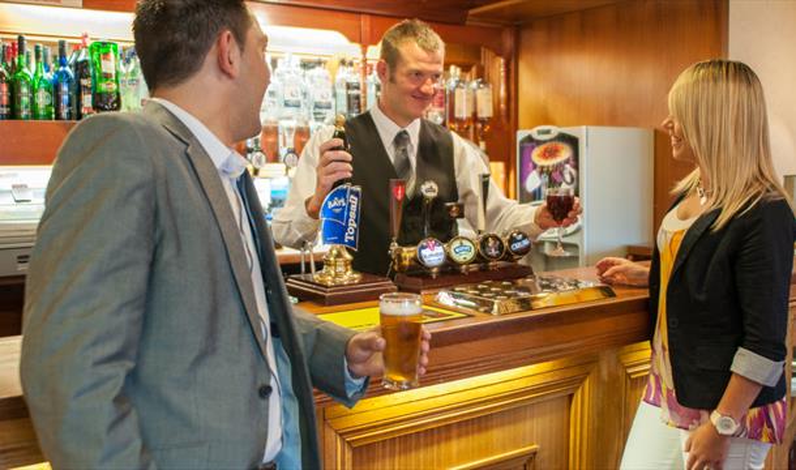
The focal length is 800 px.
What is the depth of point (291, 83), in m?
4.473
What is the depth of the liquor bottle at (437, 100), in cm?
495.7
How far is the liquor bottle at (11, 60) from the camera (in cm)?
389.8
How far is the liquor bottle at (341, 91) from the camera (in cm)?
462.5
